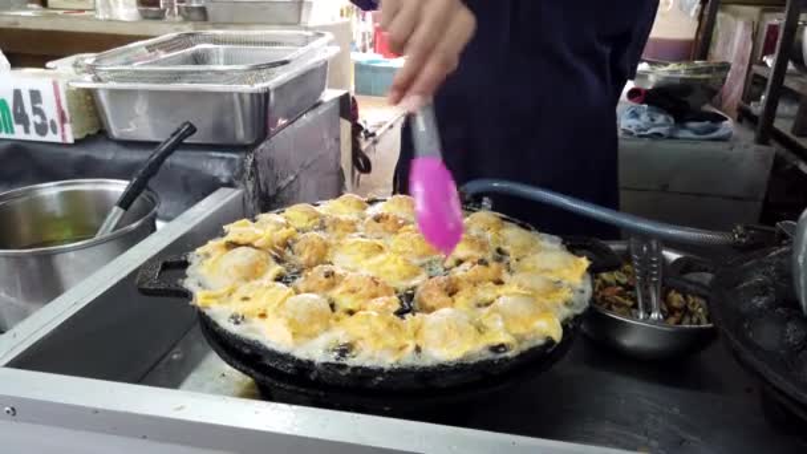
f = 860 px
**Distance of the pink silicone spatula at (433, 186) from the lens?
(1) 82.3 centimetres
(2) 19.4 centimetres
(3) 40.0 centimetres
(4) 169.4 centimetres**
(1) 82.3 centimetres

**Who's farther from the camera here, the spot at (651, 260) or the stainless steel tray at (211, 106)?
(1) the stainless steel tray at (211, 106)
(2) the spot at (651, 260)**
(1) the stainless steel tray at (211, 106)

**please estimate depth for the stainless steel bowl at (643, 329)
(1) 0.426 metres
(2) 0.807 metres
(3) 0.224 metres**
(2) 0.807 metres

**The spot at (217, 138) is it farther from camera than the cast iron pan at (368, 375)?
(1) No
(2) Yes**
(2) Yes

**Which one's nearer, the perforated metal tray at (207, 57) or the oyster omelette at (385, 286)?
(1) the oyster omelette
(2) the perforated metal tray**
(1) the oyster omelette

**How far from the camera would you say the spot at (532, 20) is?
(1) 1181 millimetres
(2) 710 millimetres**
(1) 1181 millimetres

